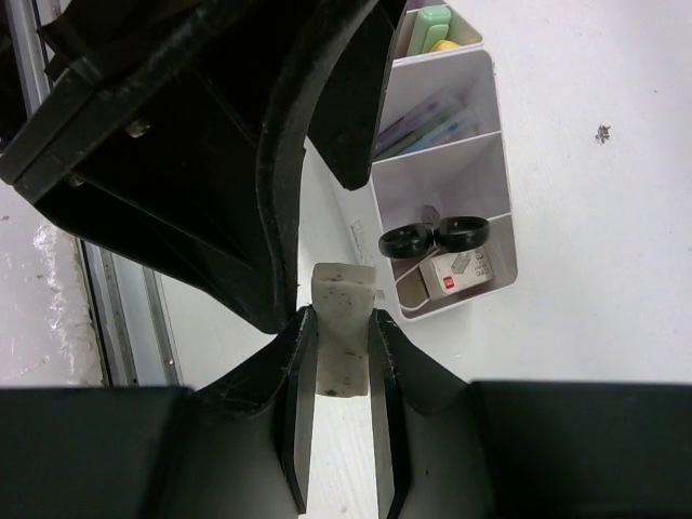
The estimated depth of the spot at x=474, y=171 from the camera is 12.2 inches.
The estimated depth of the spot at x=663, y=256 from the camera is 15.8 inches.
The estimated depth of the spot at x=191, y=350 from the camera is 12.8 inches.
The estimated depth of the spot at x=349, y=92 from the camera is 6.8 inches.
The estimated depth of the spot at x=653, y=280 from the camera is 15.5 inches.
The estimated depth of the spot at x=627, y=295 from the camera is 15.3 inches.
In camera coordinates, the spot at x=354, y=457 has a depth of 12.8 inches.
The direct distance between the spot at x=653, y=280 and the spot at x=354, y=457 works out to 12.6 inches.
